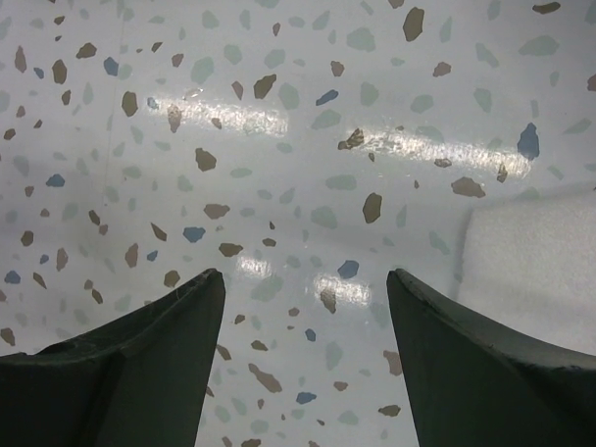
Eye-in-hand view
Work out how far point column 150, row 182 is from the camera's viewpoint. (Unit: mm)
303
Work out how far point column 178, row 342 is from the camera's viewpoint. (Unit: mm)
100
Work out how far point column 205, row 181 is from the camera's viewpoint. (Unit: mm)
291
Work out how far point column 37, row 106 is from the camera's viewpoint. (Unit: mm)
326
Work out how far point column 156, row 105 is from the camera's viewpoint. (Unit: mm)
296
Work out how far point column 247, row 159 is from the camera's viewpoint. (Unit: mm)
280
